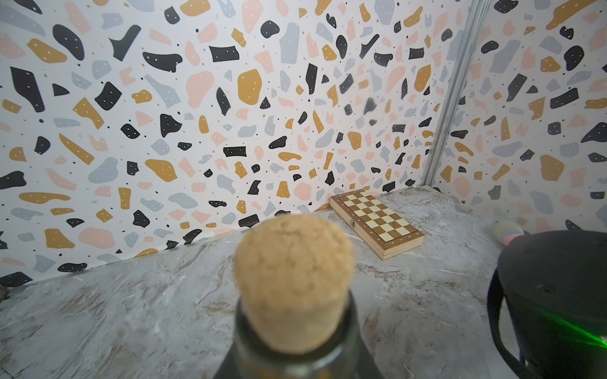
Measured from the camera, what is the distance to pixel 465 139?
67.6 centimetres

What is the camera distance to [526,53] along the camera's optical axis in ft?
1.688

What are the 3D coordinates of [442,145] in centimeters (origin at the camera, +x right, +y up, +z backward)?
(49.5, 16.8, -73.6)

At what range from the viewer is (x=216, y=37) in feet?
1.325

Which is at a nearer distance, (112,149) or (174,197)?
(112,149)

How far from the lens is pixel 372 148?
66.1cm

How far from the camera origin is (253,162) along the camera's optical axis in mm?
538

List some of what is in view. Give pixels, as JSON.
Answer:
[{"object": "cork", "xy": [294, 281]}]

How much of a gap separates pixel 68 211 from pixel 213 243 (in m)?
0.285

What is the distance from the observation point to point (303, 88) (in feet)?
1.656

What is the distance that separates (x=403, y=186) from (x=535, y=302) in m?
0.745

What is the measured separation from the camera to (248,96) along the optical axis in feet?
1.536

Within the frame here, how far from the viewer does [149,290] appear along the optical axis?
42.2 centimetres

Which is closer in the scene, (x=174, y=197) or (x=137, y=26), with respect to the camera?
(x=137, y=26)

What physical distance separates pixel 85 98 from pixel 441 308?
73.0 cm

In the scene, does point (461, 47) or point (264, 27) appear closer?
point (264, 27)

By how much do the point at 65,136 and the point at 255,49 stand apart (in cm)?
38.1

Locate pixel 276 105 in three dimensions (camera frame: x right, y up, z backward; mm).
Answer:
(-55, 201, -500)
